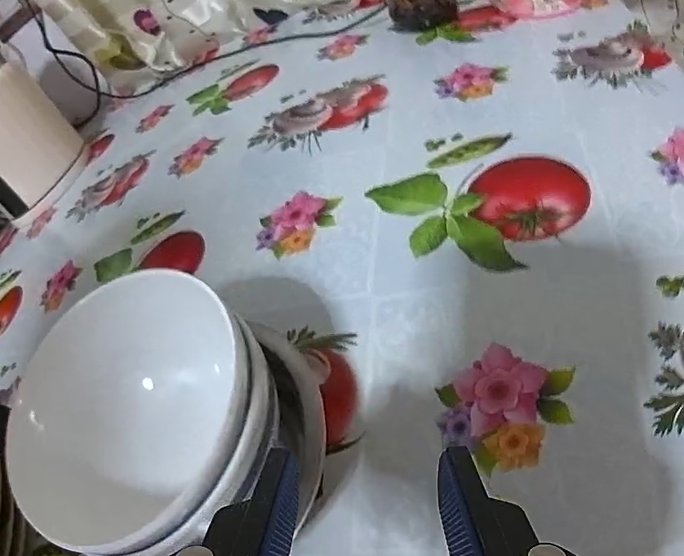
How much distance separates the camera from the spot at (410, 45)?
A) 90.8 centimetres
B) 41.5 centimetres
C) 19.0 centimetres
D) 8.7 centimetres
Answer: B)
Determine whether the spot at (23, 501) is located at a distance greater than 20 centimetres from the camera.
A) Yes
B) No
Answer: B)
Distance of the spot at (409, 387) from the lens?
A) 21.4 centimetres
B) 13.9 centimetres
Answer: A)
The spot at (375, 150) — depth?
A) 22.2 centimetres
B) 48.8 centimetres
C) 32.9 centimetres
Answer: C)
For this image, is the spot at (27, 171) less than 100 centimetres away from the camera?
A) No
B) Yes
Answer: B)
